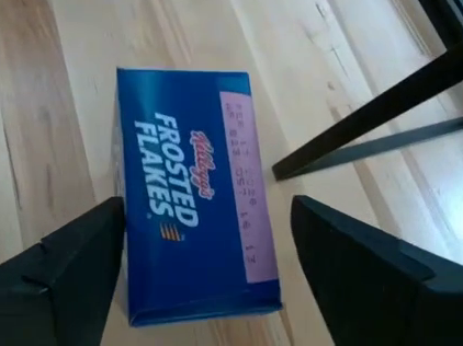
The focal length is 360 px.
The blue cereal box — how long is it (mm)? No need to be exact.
67 mm, roughly.
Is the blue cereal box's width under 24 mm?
No.
